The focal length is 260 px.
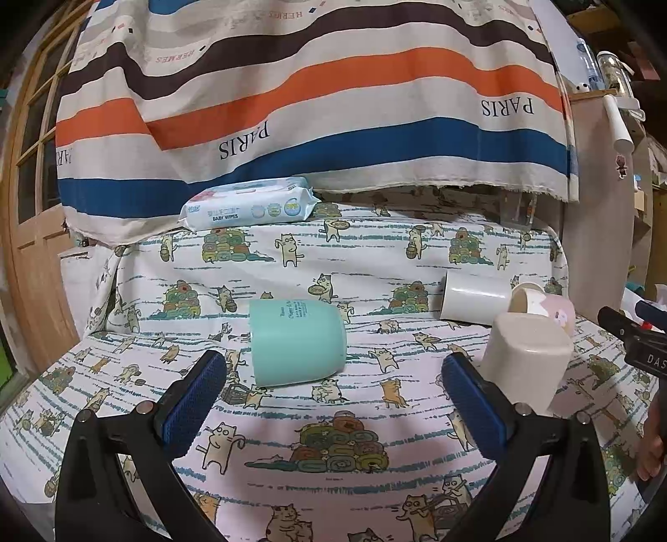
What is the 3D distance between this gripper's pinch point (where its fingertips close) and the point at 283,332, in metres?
0.099

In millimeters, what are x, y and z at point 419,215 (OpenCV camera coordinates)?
(166, -119, 458)

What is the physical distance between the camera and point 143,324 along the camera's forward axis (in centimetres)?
37.2

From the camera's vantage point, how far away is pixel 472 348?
0.305 meters

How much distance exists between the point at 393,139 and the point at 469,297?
0.280 metres

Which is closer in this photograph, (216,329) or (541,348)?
(541,348)

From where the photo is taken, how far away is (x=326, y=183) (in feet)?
1.440

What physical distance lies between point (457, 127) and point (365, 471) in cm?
45.0

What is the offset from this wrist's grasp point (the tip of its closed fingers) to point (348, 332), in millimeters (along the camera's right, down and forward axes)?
(23, 42, 228)

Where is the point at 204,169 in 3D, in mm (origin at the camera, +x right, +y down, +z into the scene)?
(-237, -202, 405)

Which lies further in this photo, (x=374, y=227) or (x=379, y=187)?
(x=379, y=187)

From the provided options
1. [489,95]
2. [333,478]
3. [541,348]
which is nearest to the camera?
[541,348]

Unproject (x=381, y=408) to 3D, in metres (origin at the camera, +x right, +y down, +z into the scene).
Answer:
(0.046, 0.123, 0.217)

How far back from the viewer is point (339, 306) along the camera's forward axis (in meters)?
0.415

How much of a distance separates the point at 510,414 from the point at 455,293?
1.045 feet

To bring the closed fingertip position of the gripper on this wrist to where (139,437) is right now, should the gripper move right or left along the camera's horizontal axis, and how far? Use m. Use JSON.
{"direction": "left", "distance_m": 0.056}

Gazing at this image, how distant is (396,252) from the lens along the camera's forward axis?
39.4 cm

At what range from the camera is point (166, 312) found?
374 millimetres

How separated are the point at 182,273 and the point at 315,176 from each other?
0.282 m

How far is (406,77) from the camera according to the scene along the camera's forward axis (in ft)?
1.036

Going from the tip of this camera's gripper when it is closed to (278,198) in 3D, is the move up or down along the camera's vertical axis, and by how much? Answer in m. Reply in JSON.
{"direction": "up", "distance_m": 0.150}

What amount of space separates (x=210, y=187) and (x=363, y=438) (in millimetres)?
471

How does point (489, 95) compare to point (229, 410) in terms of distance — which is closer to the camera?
point (229, 410)

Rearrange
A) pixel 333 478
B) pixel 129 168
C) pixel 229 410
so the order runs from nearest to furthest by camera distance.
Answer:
1. pixel 333 478
2. pixel 229 410
3. pixel 129 168

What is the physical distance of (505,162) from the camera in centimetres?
37.1

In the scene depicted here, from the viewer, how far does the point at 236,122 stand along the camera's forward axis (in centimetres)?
38.1

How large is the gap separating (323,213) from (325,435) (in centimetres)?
36.9
